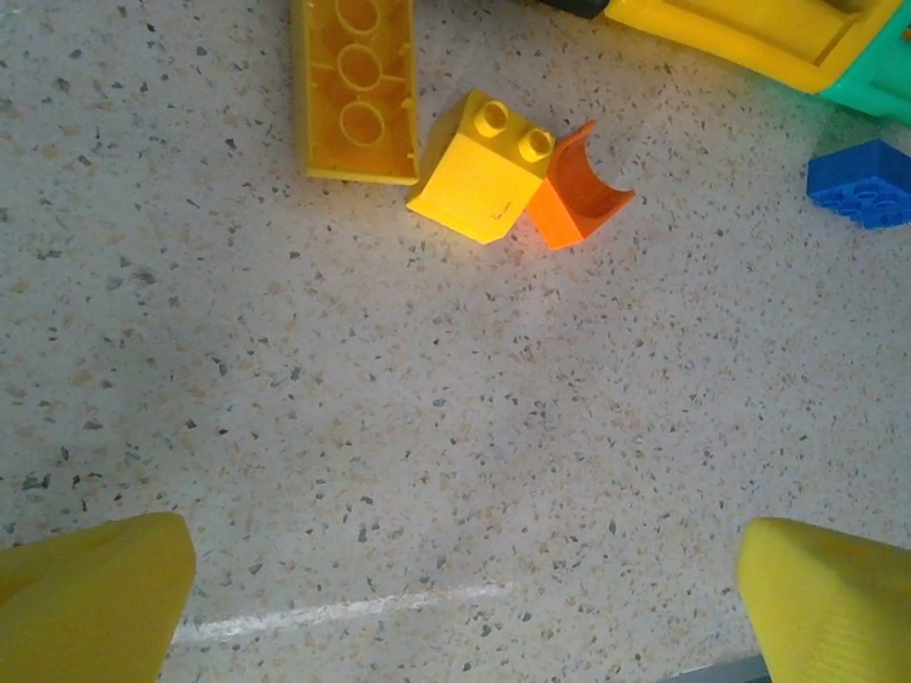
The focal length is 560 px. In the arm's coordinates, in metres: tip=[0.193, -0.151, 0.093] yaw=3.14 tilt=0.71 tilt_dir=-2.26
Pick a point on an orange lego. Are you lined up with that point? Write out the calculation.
Orange lego: pixel (574, 202)
Going straight down, the gripper lands at: (332, 468)
Offset right in the image ≈ 0.078 m
Offset up in the image ≈ 0.088 m
Image right, in the arm's axes = (cos(yaw), sin(yaw)) = (cos(3.14), sin(3.14)) = (-1.000, 0.002)
Image up, in the arm's axes = (-sin(yaw), cos(yaw)) = (-0.002, -1.000)
Move = offset right × image right + offset up × image up = 0.078 × (-1.000, 0.002) + 0.088 × (-0.002, -1.000) = (-0.078, -0.088) m
New position = tip + move = (0.193, -0.151) + (-0.078, -0.088) = (0.115, -0.239) m
Distance to move = √((-0.078)² + (-0.088)²) = 0.118 m
Lined up (within 0.02 m)? 0.118 ≥ 0.02, so no
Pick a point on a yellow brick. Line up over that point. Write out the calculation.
Yellow brick: pixel (486, 162)
Going straight down, the gripper lands at: (332, 468)
Offset right in the image ≈ 0.037 m
Offset up in the image ≈ 0.091 m
Image right, in the arm's axes = (cos(yaw), sin(yaw)) = (cos(3.14), sin(3.14)) = (-1.000, 0.002)
Image up, in the arm's axes = (-sin(yaw), cos(yaw)) = (-0.002, -1.000)
Move = offset right × image right + offset up × image up = 0.037 × (-1.000, 0.002) + 0.091 × (-0.002, -1.000) = (-0.037, -0.091) m
New position = tip + move = (0.193, -0.151) + (-0.037, -0.091) = (0.156, -0.242) m
Distance to move = √((-0.037)² + (-0.091)²) = 0.098 m
Lined up to begin with (within 0.02 m)? 0.098 ≥ 0.02, so no
